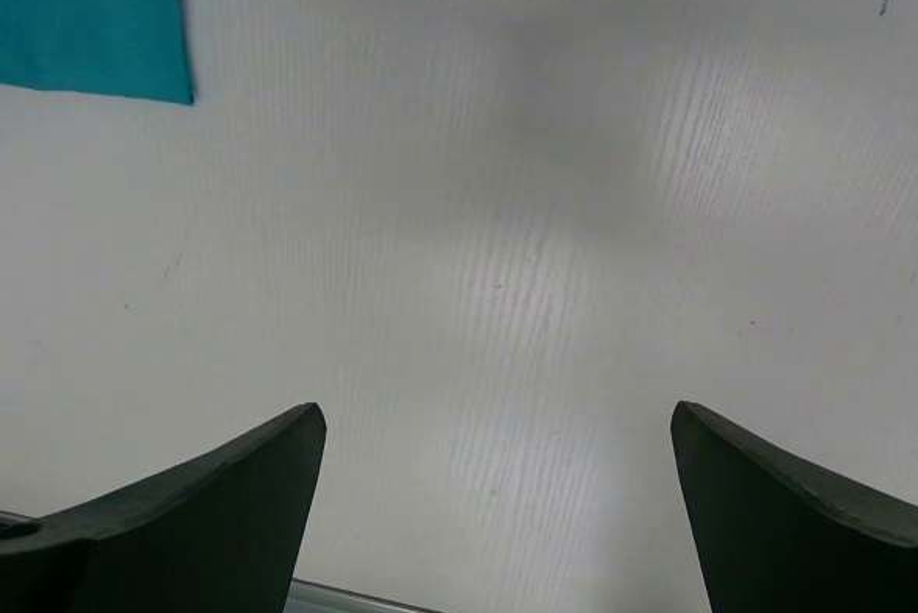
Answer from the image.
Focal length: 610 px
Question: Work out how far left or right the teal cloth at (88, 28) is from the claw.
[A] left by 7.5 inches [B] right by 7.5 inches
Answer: A

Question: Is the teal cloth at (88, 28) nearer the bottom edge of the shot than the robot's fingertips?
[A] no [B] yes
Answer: A

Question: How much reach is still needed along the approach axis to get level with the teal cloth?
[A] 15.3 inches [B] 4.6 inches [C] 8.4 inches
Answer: C

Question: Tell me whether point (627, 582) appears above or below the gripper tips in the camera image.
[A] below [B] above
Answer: A

